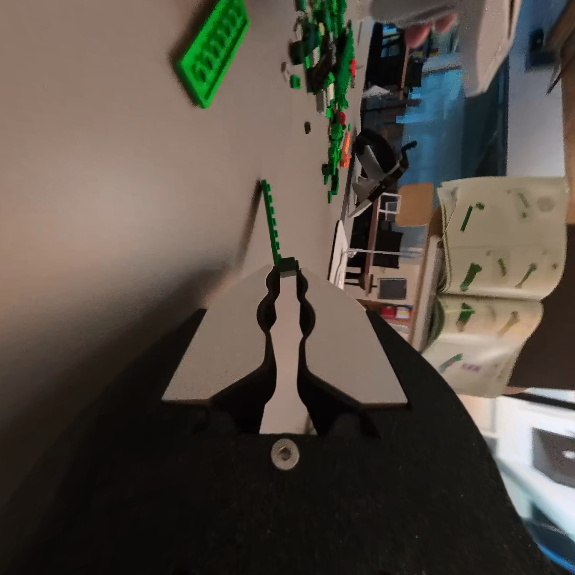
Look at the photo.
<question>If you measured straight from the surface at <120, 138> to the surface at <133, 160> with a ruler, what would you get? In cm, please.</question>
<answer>0.7 centimetres</answer>
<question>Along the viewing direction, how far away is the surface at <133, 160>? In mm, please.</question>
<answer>80 millimetres</answer>
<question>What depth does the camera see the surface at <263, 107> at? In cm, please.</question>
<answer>15.4 centimetres</answer>
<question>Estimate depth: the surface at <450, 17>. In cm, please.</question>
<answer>13.0 centimetres</answer>
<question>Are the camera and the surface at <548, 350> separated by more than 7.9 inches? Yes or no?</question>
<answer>yes</answer>
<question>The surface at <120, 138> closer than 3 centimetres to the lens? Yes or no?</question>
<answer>no</answer>
